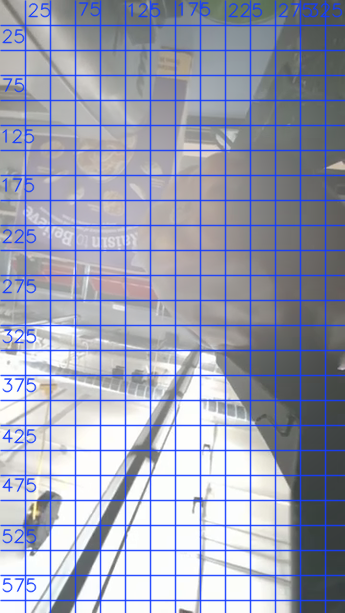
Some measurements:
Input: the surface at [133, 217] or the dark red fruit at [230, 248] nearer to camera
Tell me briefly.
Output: The dark red fruit at [230, 248] is closest.
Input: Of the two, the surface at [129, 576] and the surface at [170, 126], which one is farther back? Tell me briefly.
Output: The surface at [129, 576] is the more distant one.
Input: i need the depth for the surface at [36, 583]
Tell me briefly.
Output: It's 1.81 meters away.
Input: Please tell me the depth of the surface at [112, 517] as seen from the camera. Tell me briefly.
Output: I'd say 1.39 meters.
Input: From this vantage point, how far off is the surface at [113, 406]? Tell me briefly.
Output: About 4.01 meters.
